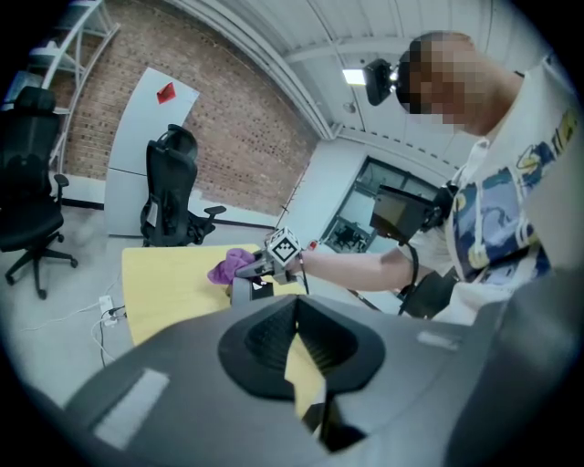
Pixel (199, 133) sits 1.32 metres from the camera.
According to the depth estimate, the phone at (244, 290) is 0.31 metres from the camera.
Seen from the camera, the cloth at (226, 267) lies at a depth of 0.35 metres.
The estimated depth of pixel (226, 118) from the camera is 1.43 metres.
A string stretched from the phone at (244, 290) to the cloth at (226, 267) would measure 0.09 metres.
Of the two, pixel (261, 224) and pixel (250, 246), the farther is pixel (261, 224).
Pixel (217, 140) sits 1.53 metres from the camera.
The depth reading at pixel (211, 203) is 1.97 metres.
